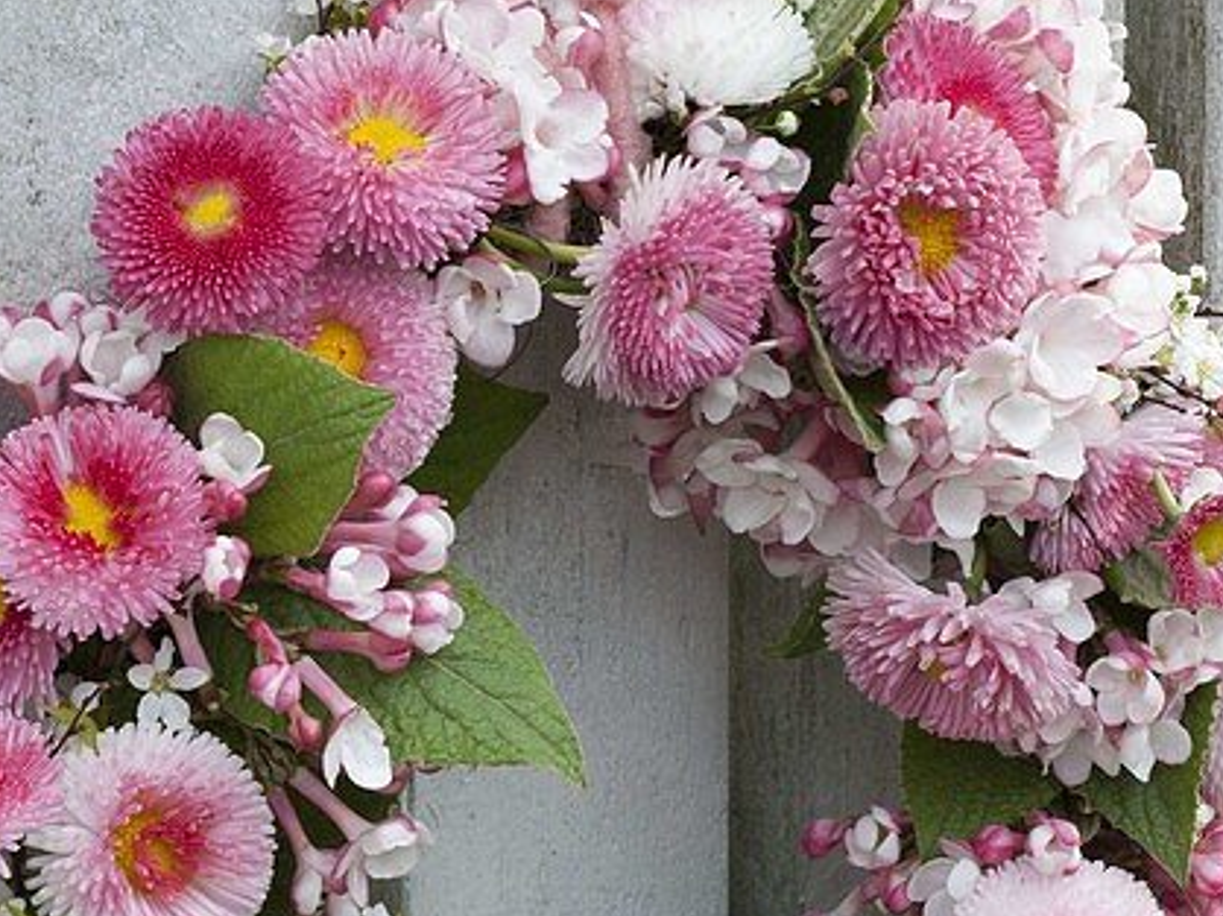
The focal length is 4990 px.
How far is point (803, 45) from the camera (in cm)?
84.5
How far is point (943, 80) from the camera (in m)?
0.85
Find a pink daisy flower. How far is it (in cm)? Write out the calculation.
Position in the image: (926, 238)
Endpoints: (879, 364), (975, 112)
Apparent span = sqrt((975 - 879)^2 + (364 - 112)^2) = 270 px
True span ≈ 4.5 cm
Depth = focal length * true span / apparent span = 4990 * 4.5 / 270 = 83.2 cm
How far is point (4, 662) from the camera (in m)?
0.81
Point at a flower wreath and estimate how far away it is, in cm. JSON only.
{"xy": [326, 648], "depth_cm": 81.8}
